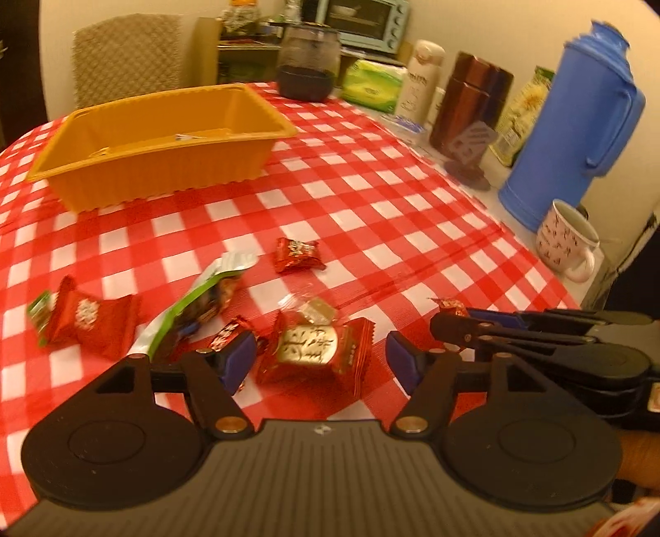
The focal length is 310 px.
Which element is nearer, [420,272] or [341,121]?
[420,272]

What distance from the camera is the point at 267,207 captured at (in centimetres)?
29.9

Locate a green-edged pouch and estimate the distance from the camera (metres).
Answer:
[194, 305], 0.176 metres

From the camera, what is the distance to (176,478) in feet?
0.133

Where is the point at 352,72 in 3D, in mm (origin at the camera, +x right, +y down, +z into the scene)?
(69, -421, 593)

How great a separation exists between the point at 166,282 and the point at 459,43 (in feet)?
4.387

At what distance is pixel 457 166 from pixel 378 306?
361 mm

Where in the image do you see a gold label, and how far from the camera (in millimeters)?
(315, 350), 166 millimeters

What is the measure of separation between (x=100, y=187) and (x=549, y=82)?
83.0 centimetres

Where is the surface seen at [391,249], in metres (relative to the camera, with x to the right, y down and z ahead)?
(0.066, -0.011, 0.287)

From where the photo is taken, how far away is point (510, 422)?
0.053 m

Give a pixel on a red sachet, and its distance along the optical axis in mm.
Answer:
(93,318), 154 mm

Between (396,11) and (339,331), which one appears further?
(396,11)

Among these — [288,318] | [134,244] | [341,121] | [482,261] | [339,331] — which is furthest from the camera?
[341,121]

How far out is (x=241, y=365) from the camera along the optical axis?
0.389 ft

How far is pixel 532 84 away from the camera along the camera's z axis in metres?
0.515

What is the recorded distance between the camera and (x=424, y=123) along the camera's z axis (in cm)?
56.0

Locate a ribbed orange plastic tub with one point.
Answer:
(164, 136)

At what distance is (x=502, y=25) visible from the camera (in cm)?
73.8

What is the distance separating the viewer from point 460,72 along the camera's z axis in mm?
420

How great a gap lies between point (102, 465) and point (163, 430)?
0.057 feet
